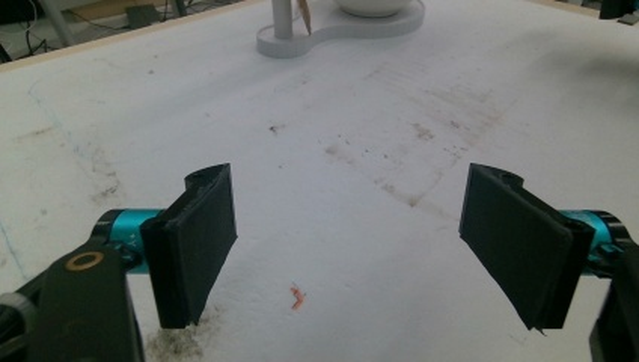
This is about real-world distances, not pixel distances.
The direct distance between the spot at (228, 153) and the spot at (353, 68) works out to 168 mm.
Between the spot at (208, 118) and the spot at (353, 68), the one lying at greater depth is the spot at (353, 68).
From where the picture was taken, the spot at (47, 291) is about 56 mm away.
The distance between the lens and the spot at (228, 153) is 234 mm.
